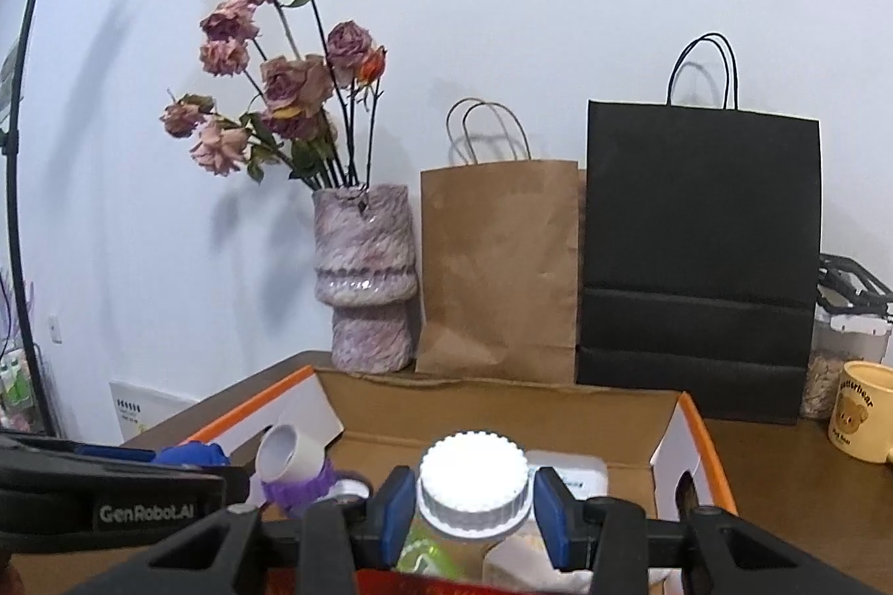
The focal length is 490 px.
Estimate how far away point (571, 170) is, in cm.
53.6
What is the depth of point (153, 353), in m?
0.972
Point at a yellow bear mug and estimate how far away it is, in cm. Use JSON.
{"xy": [875, 414], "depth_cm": 35.5}
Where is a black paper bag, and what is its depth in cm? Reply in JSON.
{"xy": [701, 260], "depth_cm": 46.0}
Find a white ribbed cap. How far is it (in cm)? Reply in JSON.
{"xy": [474, 479], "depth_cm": 14.8}
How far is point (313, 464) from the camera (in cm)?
31.3
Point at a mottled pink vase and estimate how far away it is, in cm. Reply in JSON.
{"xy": [365, 237], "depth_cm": 57.0}
